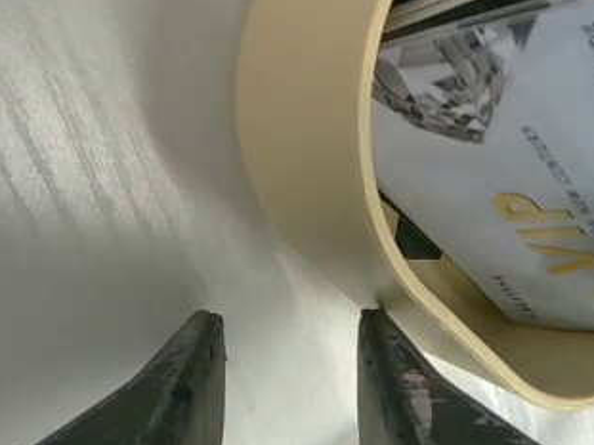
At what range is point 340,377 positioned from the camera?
6.69 inches

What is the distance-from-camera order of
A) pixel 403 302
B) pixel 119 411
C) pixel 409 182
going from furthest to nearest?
pixel 409 182 > pixel 403 302 > pixel 119 411

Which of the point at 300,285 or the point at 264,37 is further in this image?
the point at 300,285

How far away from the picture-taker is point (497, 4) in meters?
0.12

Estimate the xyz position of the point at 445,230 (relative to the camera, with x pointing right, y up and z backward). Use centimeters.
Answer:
(2.7, -0.1, -15.1)

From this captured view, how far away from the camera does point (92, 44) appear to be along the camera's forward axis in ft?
0.43

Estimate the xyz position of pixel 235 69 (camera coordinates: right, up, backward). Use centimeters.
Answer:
(-1.1, 2.6, -14.4)

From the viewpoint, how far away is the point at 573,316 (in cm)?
16.2

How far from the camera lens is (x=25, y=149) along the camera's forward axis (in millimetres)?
127

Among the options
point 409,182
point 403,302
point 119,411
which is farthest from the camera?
point 409,182

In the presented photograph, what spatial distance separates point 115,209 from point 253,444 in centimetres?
5.6

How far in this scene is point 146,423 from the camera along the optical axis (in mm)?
92

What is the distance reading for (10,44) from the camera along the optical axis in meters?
0.12

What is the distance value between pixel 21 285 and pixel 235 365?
0.04 m

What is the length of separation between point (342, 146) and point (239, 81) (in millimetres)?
35

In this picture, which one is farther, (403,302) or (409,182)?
(409,182)

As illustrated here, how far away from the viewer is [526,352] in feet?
0.54

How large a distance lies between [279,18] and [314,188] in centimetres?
2.7

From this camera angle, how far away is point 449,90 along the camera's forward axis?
4.95 inches

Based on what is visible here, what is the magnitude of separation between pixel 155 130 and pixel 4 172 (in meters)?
0.03

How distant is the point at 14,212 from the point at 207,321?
3.5 centimetres

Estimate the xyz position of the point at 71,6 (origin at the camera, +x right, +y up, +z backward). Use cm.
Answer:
(-3.5, 3.3, -12.7)
